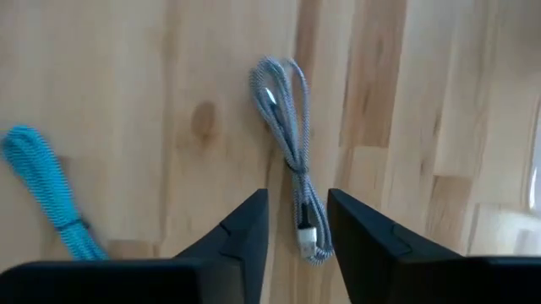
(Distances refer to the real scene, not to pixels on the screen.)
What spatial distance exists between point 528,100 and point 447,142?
0.081 metres

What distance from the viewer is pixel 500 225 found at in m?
0.239

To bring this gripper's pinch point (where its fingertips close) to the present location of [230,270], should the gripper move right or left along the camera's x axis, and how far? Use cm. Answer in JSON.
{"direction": "left", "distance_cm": 1.9}

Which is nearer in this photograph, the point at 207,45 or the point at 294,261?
the point at 207,45

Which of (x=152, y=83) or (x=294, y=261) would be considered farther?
(x=294, y=261)

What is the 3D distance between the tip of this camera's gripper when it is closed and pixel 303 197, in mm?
105

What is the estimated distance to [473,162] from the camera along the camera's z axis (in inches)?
9.11

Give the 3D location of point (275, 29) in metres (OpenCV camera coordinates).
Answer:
(-0.001, -0.092, 0.205)

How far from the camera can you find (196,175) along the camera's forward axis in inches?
8.18

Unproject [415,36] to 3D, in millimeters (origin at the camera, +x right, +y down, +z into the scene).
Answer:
(111, -92, 217)

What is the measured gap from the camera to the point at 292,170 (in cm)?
21.0

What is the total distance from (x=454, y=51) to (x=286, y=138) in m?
0.156

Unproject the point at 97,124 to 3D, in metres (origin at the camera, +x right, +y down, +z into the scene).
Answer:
(-0.130, -0.020, 0.197)

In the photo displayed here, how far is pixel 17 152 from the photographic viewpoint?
0.605 feet

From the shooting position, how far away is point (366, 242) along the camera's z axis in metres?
0.071

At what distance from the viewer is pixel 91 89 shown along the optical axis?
19.5cm

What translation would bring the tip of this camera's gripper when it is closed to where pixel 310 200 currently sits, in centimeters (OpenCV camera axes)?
(1.7, 1.9, 10.4)

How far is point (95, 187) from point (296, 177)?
0.491 ft

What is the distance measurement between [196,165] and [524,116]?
0.278m

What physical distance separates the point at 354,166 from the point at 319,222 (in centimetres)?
5.3

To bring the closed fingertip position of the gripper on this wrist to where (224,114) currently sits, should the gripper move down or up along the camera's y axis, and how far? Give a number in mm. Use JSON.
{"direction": "up", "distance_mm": 47}

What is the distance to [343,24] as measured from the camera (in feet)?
0.688

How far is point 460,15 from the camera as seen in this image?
220mm
